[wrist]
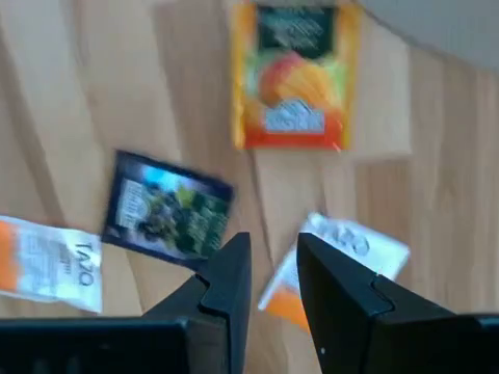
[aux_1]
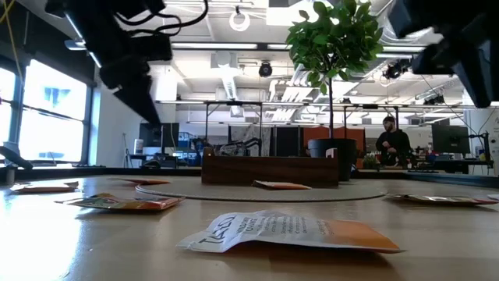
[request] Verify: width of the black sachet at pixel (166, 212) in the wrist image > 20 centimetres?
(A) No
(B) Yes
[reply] (A)
